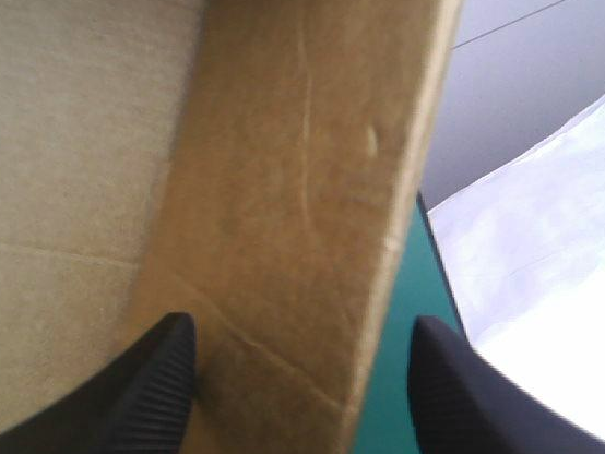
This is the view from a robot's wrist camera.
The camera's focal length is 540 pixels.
I need to know which of the spot at (45, 130) and the spot at (592, 439) is farther from the camera.
Answer:
The spot at (45, 130), it's more distant.
For the teal-green cover seen at (386, 434) and the spot at (528, 446), which is farther from the camera?
Answer:
The teal-green cover seen at (386, 434), by depth.
The spot at (98, 8) vs the spot at (498, 395): is the first one nearer the camera? Write 1 for yes and 0 for no.
Answer:
0
the depth at the spot at (15, 249) (inches)?
Answer:
Around 7.0 in.
distance camera the spot at (84, 230)
Use inches.
Answer:
Around 7.1 in.
Give me the direct distance from the teal-green cover seen at (386, 434) to the spot at (592, 439). Use inches.
Answer:
My estimate is 6.0 in.
Based on this photo, what's the distance between the spot at (498, 395) and the spot at (84, 230) (inches)?
Answer:
Somewhere around 5.6 in.
Measure the straight-line distance from the spot at (528, 446) to the spot at (45, 130). Use inches.
Answer:
approx 6.4 in
